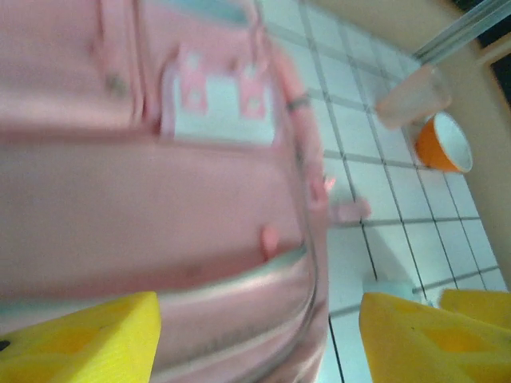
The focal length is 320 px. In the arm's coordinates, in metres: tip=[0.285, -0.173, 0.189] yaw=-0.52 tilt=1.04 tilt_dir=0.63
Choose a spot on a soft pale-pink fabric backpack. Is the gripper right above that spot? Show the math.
Soft pale-pink fabric backpack: pixel (162, 165)
Spot straight below the gripper: (143, 324)
Gap right in the picture ≈ -0.001 m
Gap up in the picture ≈ 0.105 m
Picture right, in the arm's axes = (cos(yaw), sin(yaw)) = (cos(-0.52), sin(-0.52)) = (0.868, -0.497)
Picture up, in the arm's axes = (-sin(yaw), cos(yaw)) = (0.497, 0.868)
Move = gap right * picture right + gap up * picture up = -0.001 * (0.868, -0.497) + 0.105 * (0.497, 0.868) = (0.051, 0.092) m
Goal = tip + move = (0.285, -0.173) + (0.051, 0.092) = (0.336, -0.081) m
Length of the move = sqrt(0.051^2 + 0.092^2) = 0.105 m
Lined up (within 0.02 m)? 0.105 >= 0.02, so no
